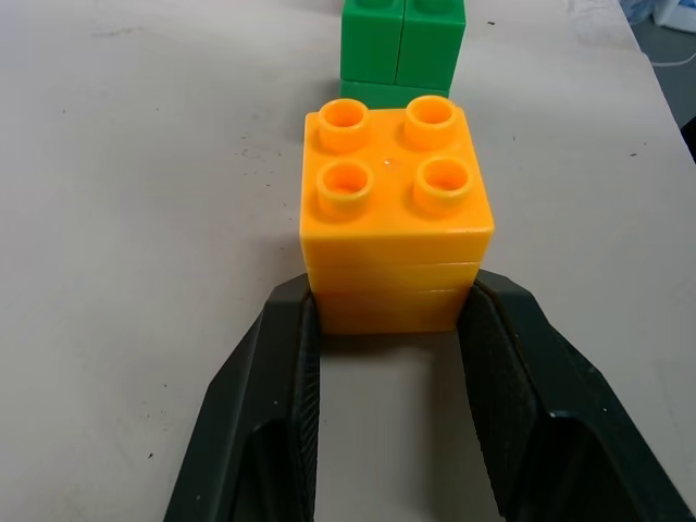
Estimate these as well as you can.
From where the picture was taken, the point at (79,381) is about 93 millimetres away.
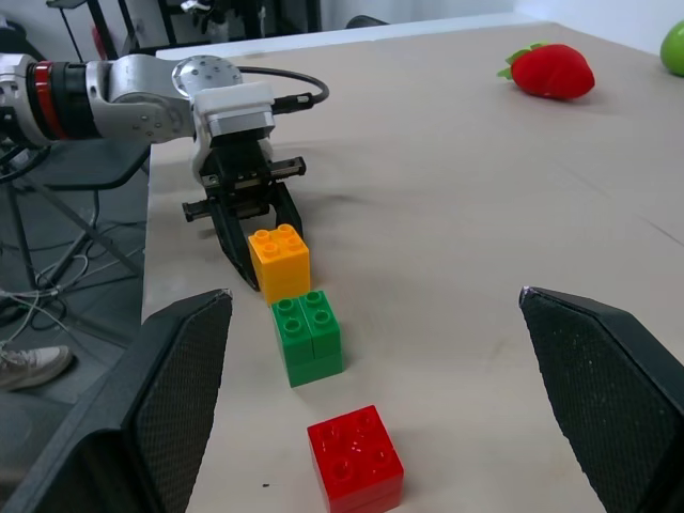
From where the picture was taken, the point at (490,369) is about 224 millimetres away.
